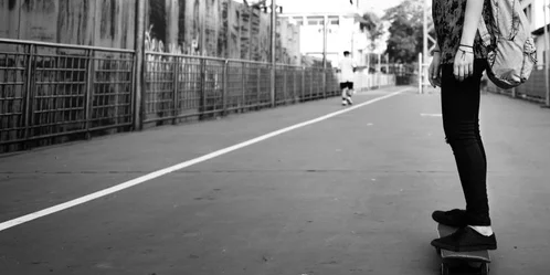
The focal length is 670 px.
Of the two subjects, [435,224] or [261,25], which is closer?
[435,224]

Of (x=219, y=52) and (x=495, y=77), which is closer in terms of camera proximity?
(x=495, y=77)

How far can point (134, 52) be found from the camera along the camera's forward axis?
1152 centimetres

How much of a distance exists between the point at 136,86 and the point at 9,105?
3548 mm

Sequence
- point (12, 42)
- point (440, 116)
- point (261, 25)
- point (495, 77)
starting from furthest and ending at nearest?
1. point (261, 25)
2. point (440, 116)
3. point (12, 42)
4. point (495, 77)

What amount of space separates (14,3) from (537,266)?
24.1ft

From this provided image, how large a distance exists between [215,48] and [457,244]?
553 inches

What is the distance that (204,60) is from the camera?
14.8m

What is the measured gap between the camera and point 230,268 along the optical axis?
126 inches

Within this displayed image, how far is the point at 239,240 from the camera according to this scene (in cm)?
379

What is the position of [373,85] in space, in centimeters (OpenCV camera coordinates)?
(959, -504, 6459)

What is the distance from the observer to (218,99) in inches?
622

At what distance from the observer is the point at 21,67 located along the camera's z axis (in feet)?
27.0

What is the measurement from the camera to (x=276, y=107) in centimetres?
2135

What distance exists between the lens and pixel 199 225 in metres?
4.18

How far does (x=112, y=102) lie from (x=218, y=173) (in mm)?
4993

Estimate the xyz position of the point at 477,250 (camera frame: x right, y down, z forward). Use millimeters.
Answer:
(914, 508, 2993)

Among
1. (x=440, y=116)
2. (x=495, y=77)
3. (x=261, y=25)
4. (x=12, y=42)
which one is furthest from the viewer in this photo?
(x=261, y=25)

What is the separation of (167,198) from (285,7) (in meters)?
74.1

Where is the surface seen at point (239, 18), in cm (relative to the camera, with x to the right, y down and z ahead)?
(-100, -332, 1859)

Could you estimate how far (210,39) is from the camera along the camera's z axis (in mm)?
16158

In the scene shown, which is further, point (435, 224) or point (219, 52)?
point (219, 52)

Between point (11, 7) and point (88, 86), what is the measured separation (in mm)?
1801
